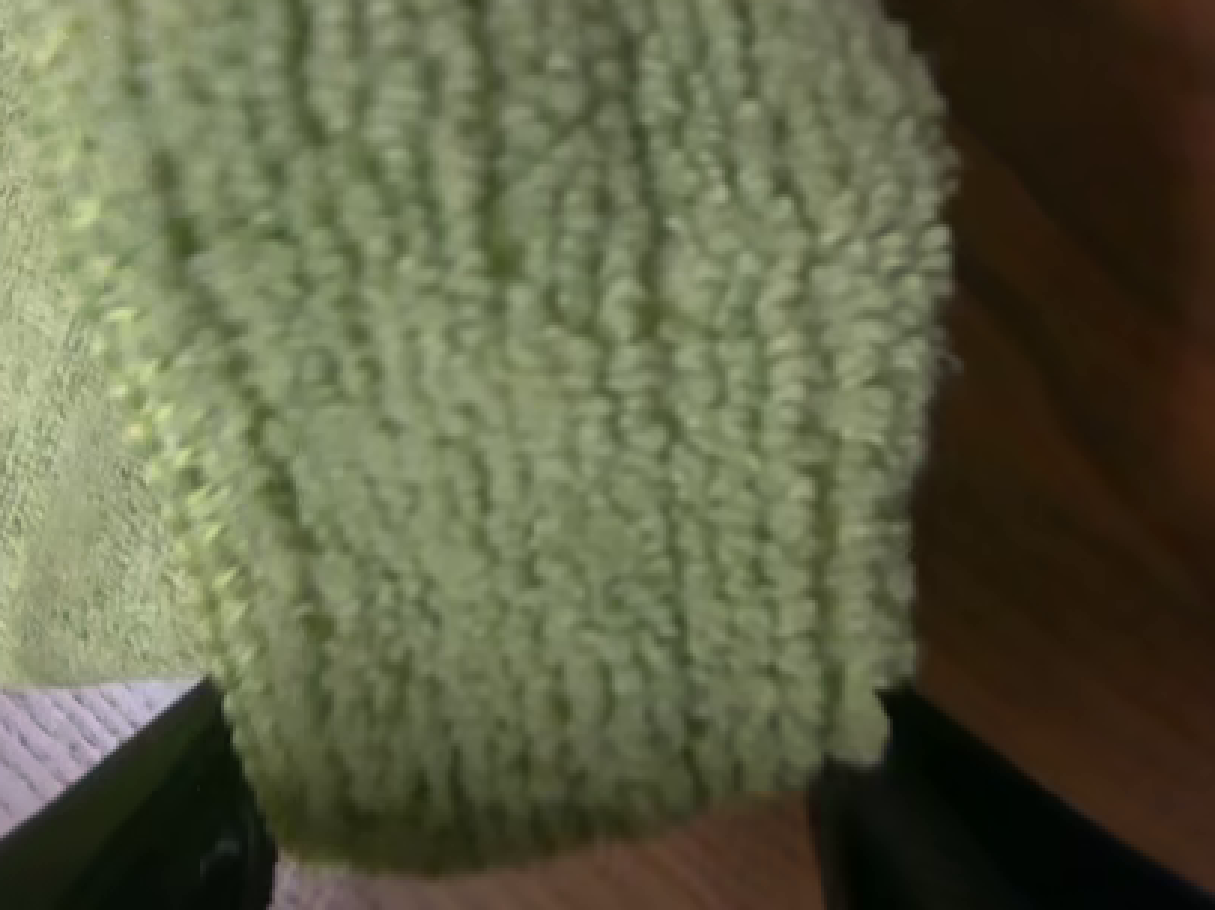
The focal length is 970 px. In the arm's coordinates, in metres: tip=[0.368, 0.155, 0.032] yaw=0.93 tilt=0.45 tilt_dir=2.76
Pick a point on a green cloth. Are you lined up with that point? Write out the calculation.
Green cloth: pixel (267, 258)
Where the gripper would land: (523, 724)
Gap right in the picture ≈ -0.015 m
Gap up in the picture ≈ 0.042 m
Picture right, in the arm's axes = (cos(yaw), sin(yaw)) = (cos(0.93), sin(0.93)) = (0.598, 0.802)
Picture up, in the arm's axes = (-sin(yaw), cos(yaw)) = (-0.802, 0.598)
Move = gap right · picture right + gap up · picture up = -0.015 · (0.598, 0.802) + 0.042 · (-0.802, 0.598) = (-0.043, 0.013) m
New position = tip + move = (0.368, 0.155) + (-0.043, 0.013) = (0.325, 0.168) m
Distance to move = √((-0.043)² + 0.013²) = 0.045 m
Lined up (within 0.02 m)? 0.045 ≥ 0.02, so no
